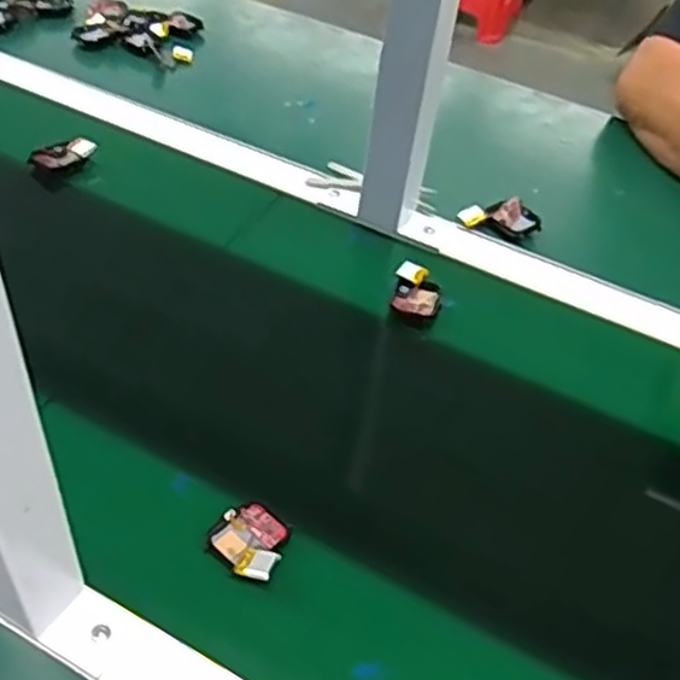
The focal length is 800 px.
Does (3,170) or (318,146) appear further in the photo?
(318,146)

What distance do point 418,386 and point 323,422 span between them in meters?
0.118

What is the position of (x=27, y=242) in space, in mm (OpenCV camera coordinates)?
(-289, -88, 743)

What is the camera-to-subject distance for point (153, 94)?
2.893ft

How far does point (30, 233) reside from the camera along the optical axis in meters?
0.740

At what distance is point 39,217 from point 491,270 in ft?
1.338

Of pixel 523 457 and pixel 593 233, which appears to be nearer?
pixel 593 233

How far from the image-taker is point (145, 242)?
0.796 metres

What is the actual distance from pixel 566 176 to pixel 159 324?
1.407 feet

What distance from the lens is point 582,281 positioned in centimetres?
66.1

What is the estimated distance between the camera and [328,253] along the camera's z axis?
0.745 metres

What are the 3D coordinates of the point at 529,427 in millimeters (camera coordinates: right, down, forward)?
(221, 104, 935)

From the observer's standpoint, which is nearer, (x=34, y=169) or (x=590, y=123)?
(x=34, y=169)

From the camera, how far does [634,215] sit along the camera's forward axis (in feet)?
2.508

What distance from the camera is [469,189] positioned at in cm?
74.5

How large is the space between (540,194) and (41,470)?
0.563 meters

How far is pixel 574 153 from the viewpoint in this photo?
843 millimetres

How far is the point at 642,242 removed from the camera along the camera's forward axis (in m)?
0.733

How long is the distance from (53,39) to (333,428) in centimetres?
52.7

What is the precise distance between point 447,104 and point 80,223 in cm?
38.0

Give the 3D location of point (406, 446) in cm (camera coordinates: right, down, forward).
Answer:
(7.9, 12.7, 94.0)

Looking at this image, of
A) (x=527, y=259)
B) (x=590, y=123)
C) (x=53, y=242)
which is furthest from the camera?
(x=590, y=123)

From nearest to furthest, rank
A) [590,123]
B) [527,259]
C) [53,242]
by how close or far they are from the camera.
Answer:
[527,259] → [53,242] → [590,123]
